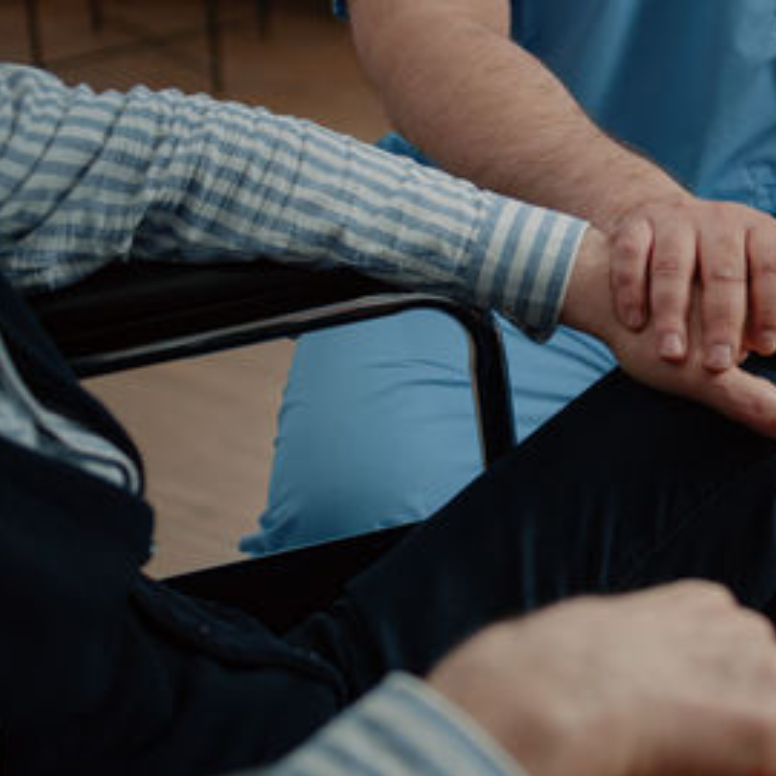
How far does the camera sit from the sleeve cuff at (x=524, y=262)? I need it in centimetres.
As far as I can tell, the sleeve cuff at (x=524, y=262) is 111.6 centimetres from the camera.
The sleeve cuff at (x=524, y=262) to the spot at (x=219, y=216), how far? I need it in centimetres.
The straight-line distance between the sleeve cuff at (x=524, y=262) and the spot at (x=219, y=216) is 16.8 centimetres.
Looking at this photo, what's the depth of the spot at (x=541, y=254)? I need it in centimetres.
As far as I can tell, the spot at (x=541, y=254) is 111.6 centimetres from the camera.
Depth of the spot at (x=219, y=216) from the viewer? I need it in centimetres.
The spot at (x=219, y=216) appears at a camera distance of 107.9 centimetres.
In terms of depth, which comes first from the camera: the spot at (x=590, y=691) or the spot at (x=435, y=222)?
Between the spot at (x=435, y=222) and the spot at (x=590, y=691), the nearer to the camera turns out to be the spot at (x=590, y=691).
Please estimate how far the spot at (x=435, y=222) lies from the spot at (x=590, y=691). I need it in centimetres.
The 3D distance between the spot at (x=435, y=222) and the spot at (x=590, y=691) comes to 38.5 centimetres.
